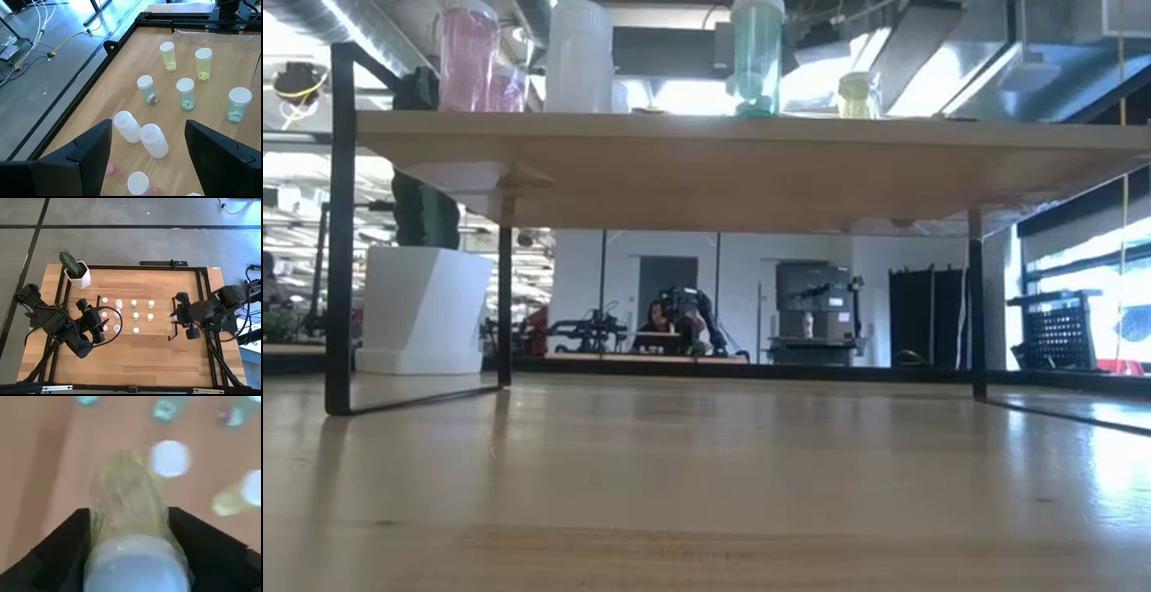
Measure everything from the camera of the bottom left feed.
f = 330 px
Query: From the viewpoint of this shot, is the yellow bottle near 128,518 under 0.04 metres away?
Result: no
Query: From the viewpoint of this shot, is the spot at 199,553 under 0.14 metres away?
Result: yes
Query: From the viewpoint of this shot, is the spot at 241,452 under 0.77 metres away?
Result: yes
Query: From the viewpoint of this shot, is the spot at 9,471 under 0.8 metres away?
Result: yes
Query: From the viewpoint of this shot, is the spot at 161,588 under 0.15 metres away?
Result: yes
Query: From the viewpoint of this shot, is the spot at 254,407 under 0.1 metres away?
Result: no
